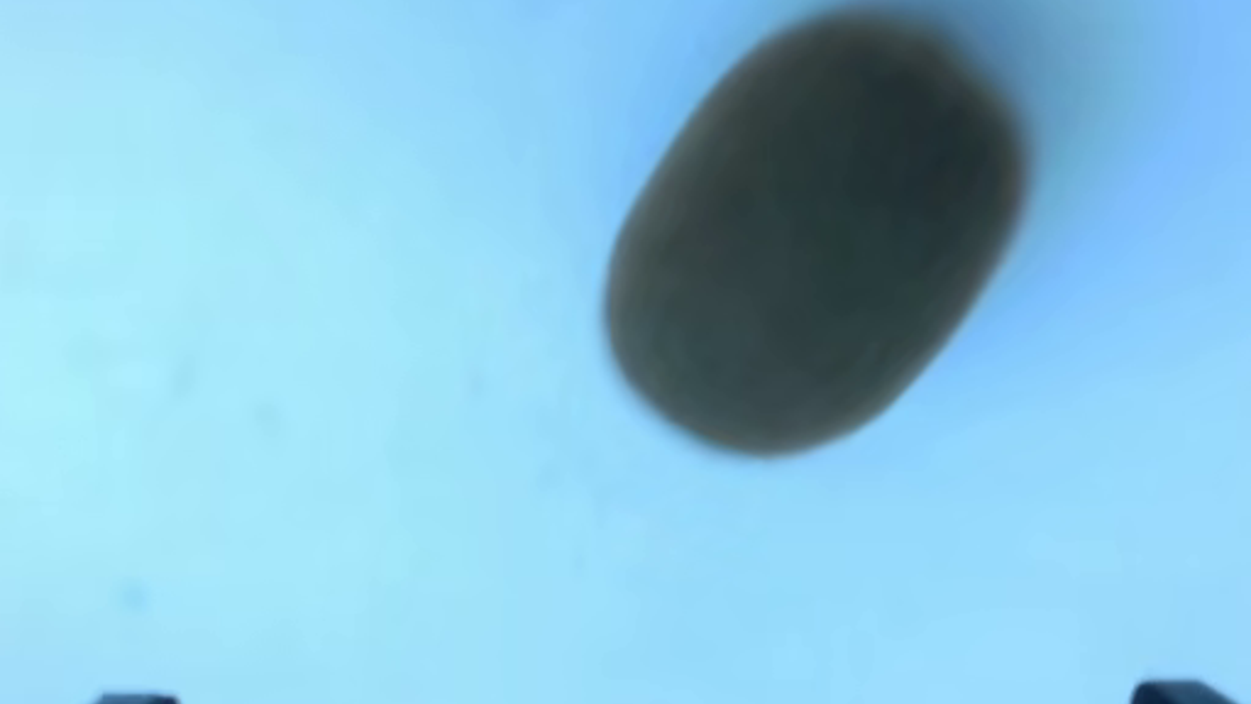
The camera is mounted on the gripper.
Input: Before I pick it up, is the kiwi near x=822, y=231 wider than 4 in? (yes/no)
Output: no
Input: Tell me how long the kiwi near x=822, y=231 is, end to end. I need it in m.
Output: roughly 0.079 m
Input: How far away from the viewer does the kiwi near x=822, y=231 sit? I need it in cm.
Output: roughly 21.8 cm
